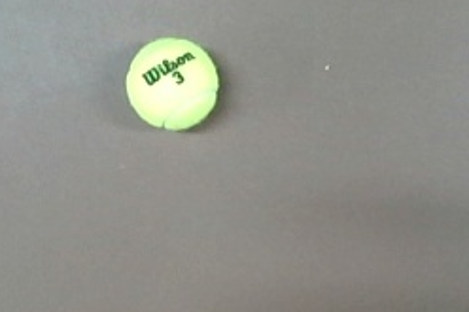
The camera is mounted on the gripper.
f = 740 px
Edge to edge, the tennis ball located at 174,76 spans 6.7 centimeters.
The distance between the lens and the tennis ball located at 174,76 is 52.6 centimeters.
